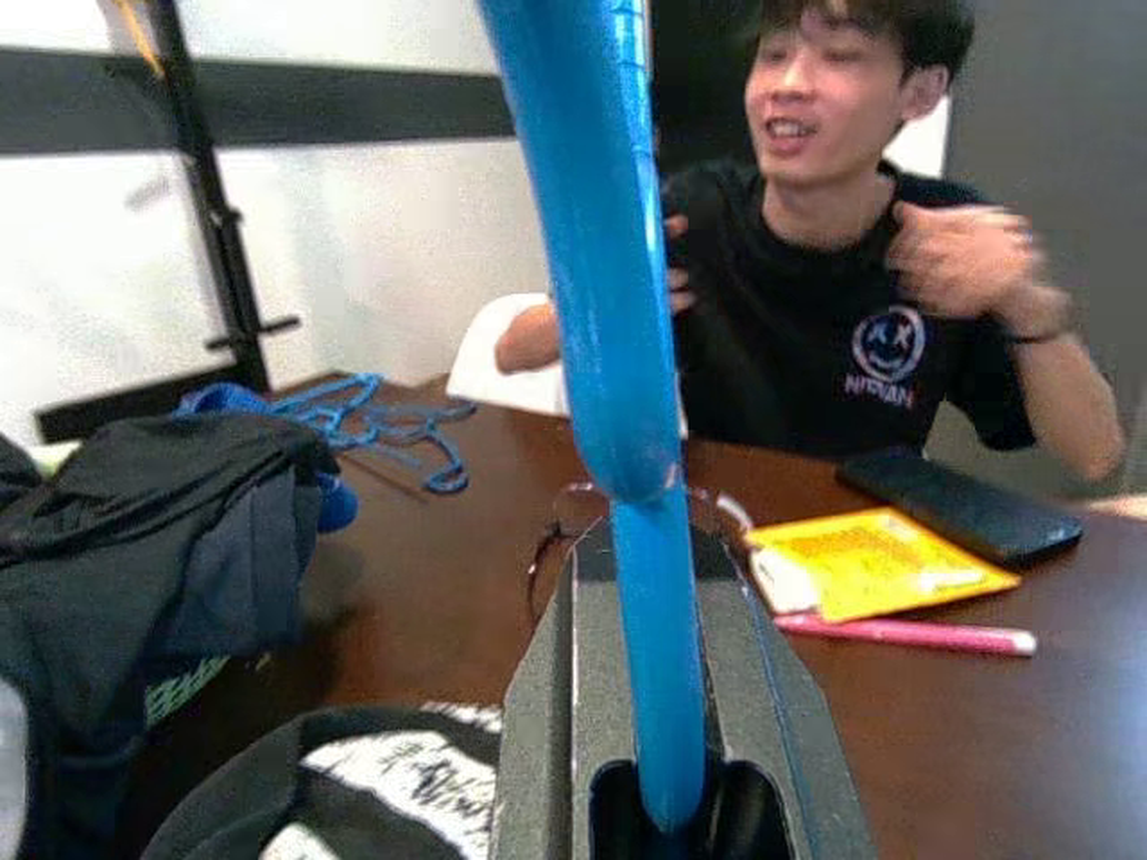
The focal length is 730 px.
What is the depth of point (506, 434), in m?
0.685
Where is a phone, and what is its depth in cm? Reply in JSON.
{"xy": [1009, 529], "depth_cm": 46.5}
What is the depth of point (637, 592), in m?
0.063
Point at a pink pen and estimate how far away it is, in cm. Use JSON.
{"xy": [954, 636], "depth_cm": 38.2}
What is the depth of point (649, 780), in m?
0.065
